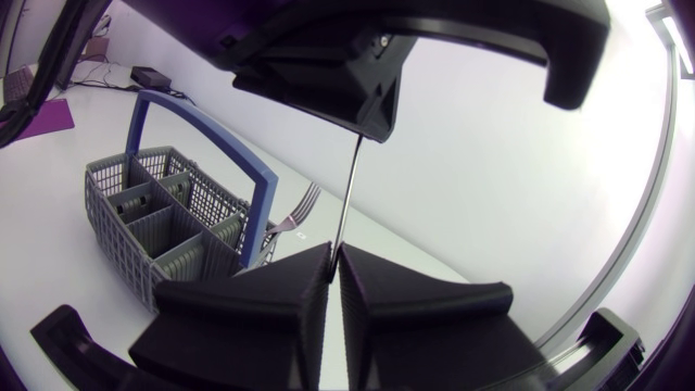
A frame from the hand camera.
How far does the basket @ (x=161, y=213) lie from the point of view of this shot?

207 millimeters

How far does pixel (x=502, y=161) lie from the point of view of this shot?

583 millimeters

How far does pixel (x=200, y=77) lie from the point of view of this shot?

831 millimeters

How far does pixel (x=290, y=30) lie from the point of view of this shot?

52 millimeters

